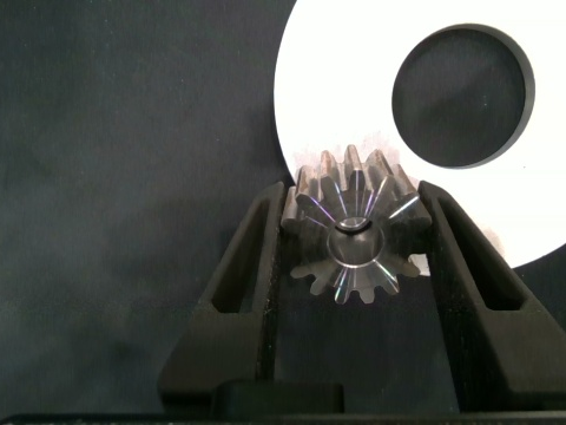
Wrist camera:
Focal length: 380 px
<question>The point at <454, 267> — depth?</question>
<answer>~8.4 centimetres</answer>
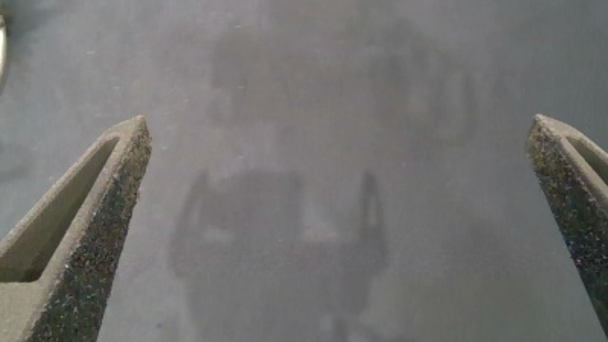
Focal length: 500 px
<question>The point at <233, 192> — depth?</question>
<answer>~29.9 centimetres</answer>
